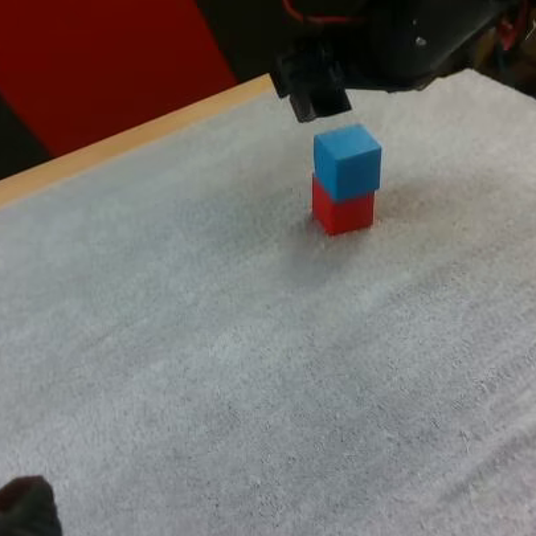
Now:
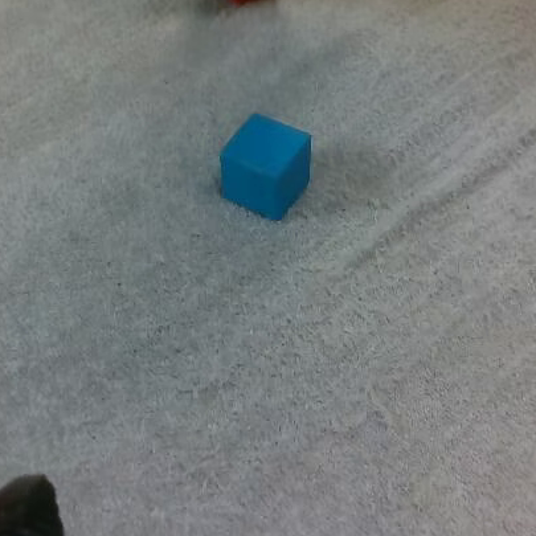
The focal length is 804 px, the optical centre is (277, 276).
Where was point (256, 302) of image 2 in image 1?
[349, 532]
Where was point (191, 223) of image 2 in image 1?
[287, 445]
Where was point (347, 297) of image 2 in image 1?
[441, 532]
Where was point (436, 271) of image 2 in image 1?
[531, 510]
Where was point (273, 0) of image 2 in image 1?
[367, 234]
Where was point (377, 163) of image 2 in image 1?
[469, 393]
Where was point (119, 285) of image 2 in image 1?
[217, 506]
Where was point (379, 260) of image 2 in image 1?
[472, 494]
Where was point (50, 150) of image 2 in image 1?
[161, 368]
